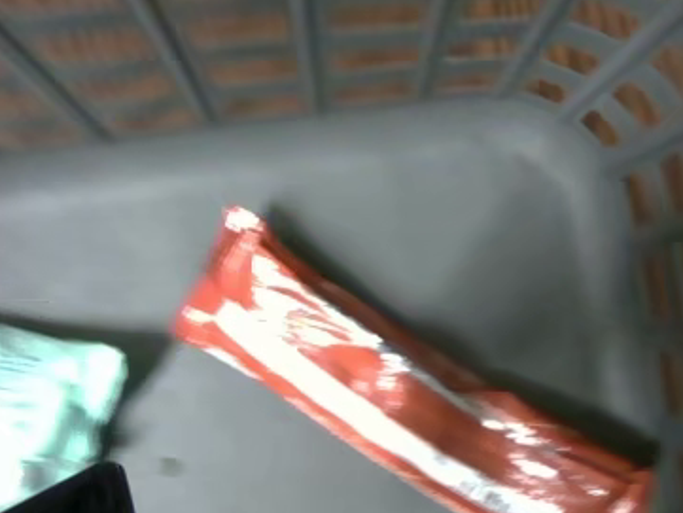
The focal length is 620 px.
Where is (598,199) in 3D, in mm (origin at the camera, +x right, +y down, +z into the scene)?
(100, -22, 229)

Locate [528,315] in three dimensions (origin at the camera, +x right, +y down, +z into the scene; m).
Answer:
(0.072, 0.022, 0.227)

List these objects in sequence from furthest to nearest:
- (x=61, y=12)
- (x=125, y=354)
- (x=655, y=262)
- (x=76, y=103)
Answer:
(x=125, y=354) → (x=655, y=262) → (x=76, y=103) → (x=61, y=12)

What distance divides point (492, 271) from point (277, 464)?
0.348 feet

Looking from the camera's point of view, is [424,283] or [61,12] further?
[424,283]

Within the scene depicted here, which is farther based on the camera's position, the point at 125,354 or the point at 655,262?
the point at 125,354

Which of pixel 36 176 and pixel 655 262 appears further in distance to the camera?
pixel 36 176

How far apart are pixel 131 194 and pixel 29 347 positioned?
0.202 feet

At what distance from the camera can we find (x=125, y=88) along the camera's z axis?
0.594ft

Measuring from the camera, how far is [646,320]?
8.48 inches

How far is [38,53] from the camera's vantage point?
0.522 feet

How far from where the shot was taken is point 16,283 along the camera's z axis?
23.1cm

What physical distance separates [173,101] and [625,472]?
194 millimetres

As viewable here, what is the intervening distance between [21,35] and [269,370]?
0.117m

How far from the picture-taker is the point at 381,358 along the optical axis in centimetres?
20.6

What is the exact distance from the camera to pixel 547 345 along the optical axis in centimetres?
22.6

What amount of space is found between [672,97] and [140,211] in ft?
0.600

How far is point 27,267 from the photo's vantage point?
0.231 metres

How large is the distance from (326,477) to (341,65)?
0.142 meters

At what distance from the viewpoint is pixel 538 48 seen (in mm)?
180

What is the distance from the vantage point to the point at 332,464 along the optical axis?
223 mm

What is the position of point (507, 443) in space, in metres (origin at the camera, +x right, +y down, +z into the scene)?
(0.058, 0.065, 0.205)

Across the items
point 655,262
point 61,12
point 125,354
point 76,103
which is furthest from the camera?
point 125,354
